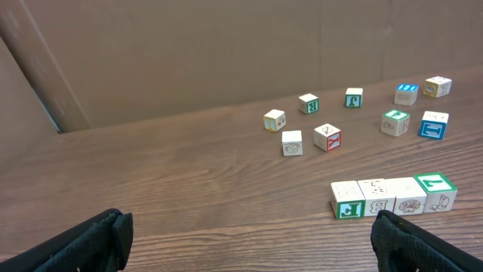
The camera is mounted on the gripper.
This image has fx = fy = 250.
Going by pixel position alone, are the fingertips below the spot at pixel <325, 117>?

Yes.

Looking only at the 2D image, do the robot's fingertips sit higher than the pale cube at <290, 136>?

No.

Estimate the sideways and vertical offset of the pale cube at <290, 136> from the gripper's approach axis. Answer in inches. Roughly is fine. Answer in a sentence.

Aligning the claw with the pale cube at <290, 136> in the gripper frame takes 3 inches right and 4 inches down.

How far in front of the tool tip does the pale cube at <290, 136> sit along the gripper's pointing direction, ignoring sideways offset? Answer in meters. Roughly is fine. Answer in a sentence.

The axial distance from the jaws to the pale cube at <290, 136> is 0.28 meters.

